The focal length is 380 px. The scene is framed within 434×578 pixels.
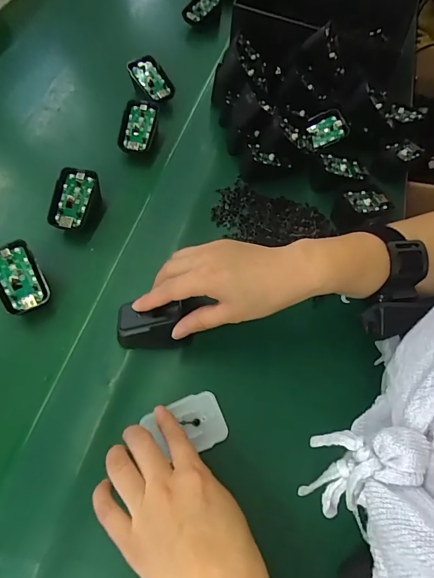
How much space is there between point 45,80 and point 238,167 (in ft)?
3.243

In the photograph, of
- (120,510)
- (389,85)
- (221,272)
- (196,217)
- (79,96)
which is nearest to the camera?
(120,510)

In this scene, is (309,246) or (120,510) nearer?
(120,510)

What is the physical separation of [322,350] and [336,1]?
1.847 feet

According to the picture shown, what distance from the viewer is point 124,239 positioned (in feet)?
1.436

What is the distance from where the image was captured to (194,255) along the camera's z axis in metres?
0.322

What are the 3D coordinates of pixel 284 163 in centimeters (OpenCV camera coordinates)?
(8.2, -15.3, 46.1)

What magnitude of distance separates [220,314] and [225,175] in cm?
22.5

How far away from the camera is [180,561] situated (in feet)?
0.722

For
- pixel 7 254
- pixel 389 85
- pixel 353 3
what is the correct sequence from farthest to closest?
pixel 353 3 → pixel 389 85 → pixel 7 254

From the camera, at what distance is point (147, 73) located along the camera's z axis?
1.700ft

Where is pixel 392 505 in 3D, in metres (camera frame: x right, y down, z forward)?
(0.080, 0.099, 0.173)

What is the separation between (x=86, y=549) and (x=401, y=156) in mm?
515

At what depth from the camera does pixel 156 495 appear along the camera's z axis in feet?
0.803

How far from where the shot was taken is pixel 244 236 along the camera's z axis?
16.81 inches

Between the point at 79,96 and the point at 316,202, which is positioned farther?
the point at 79,96

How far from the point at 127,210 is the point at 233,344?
0.687 ft

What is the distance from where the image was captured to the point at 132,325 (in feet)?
1.116

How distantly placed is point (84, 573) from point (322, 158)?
0.455m

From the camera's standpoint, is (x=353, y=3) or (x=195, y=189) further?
(x=353, y=3)

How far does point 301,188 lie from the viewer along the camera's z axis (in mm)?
454

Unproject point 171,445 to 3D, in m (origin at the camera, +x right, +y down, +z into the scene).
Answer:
(-0.033, 0.114, 0.277)

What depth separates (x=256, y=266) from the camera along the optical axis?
0.296 metres
